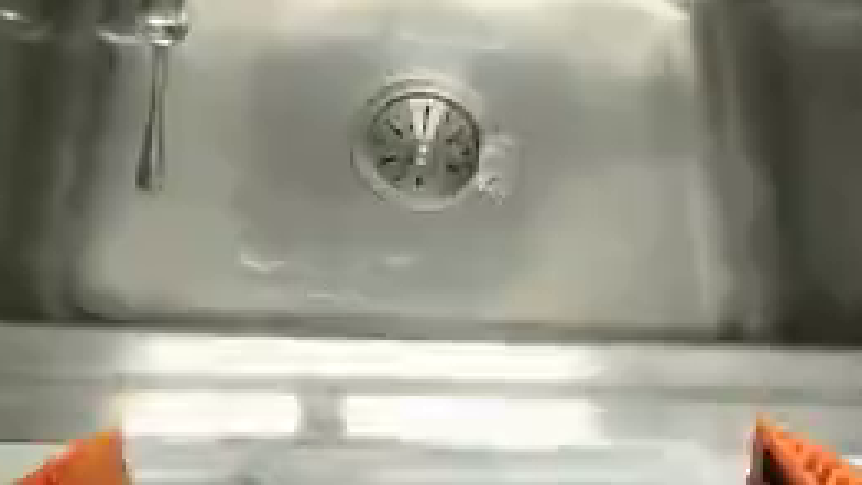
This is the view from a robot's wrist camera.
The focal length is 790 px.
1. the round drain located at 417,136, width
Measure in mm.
93mm
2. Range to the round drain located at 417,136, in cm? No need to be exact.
59cm
